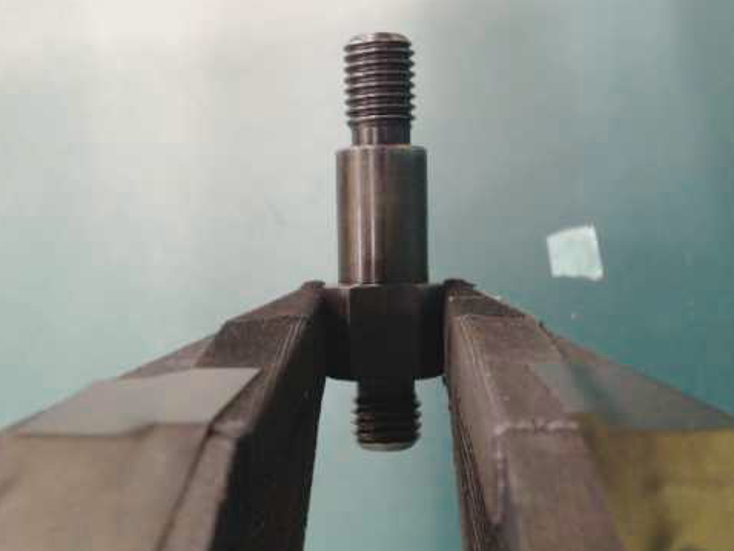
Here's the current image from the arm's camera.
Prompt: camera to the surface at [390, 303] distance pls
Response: Roughly 154 millimeters from the viewpoint.

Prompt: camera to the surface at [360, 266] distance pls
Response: Roughly 157 millimeters from the viewpoint.

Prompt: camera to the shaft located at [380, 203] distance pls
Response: Roughly 157 millimeters from the viewpoint.

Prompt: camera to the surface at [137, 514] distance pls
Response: Roughly 70 millimeters from the viewpoint.

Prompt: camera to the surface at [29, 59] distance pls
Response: Roughly 277 millimeters from the viewpoint.

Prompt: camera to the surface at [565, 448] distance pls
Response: Roughly 78 millimeters from the viewpoint.

